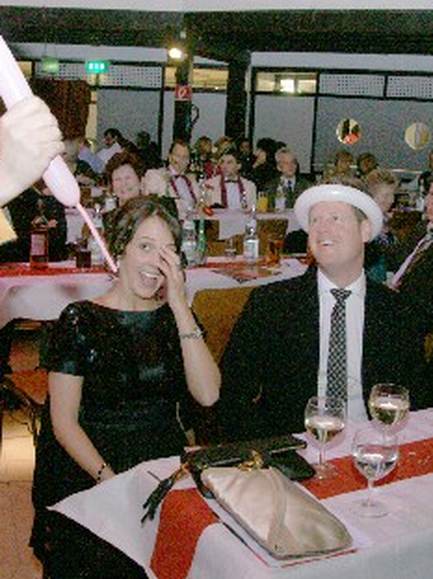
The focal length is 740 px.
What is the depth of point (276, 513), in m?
1.29
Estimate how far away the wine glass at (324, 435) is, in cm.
158.1
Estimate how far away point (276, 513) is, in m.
1.29
